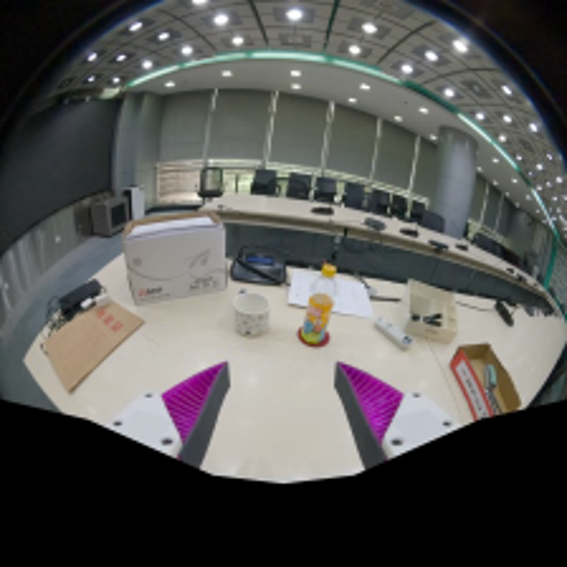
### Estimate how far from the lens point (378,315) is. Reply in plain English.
That's 0.71 m.

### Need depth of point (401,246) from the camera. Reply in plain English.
I'd estimate 1.83 m.

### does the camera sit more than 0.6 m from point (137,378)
No.

